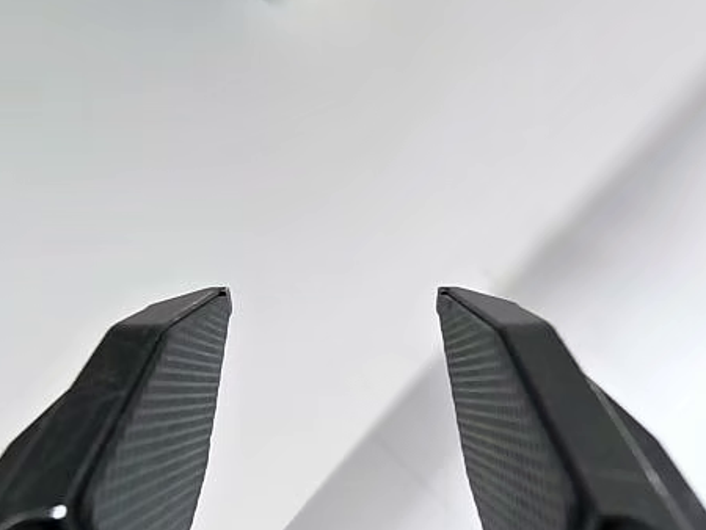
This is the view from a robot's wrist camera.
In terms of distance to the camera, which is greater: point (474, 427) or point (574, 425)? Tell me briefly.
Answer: Between point (474, 427) and point (574, 425), the object deeper in the scene is point (474, 427).
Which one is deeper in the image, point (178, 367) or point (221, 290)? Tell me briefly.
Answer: From the camera's viewpoint, the farther of point (221, 290) and point (178, 367) is point (221, 290).
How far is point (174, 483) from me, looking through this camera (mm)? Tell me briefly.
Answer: The distance between the lens and point (174, 483) is 72 mm.
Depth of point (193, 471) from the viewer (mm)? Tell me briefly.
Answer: Point (193, 471) is at a depth of 81 mm.
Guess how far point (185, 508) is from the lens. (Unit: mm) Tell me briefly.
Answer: From the lens, point (185, 508) is about 77 mm away.
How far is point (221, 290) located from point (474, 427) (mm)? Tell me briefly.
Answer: Measured point to point, point (221, 290) and point (474, 427) are 55 mm apart.
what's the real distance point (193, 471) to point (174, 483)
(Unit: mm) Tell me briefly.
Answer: The straight-line distance between point (193, 471) and point (174, 483) is 10 mm.
